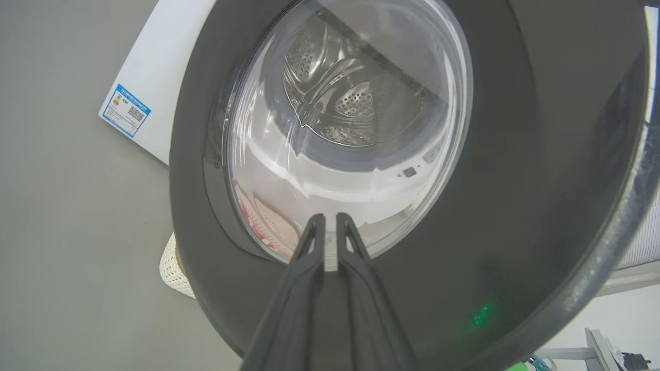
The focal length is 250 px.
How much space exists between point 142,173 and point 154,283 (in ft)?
0.80

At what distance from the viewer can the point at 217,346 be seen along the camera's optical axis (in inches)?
21.40

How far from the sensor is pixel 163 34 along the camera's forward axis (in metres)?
0.40

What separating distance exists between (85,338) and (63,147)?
1.142 ft

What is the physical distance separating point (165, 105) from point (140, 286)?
35.6 centimetres

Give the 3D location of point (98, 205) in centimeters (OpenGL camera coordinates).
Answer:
(-44.8, -5.2, -46.8)

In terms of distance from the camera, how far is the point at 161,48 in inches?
16.12

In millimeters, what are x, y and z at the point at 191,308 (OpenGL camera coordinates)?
(-297, -279, -527)

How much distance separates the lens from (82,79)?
52.7 cm

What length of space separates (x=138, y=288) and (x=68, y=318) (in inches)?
4.27

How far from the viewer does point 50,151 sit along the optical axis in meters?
0.44

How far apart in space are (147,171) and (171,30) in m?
0.33

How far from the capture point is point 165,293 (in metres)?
0.50

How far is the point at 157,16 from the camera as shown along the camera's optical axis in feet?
1.24

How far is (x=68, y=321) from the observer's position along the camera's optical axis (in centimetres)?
37.2

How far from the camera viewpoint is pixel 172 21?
38.2 cm

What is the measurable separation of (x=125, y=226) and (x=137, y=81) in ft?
0.94

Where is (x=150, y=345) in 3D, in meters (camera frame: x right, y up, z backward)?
(-0.335, -0.314, -0.451)

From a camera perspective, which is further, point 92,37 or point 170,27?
point 92,37
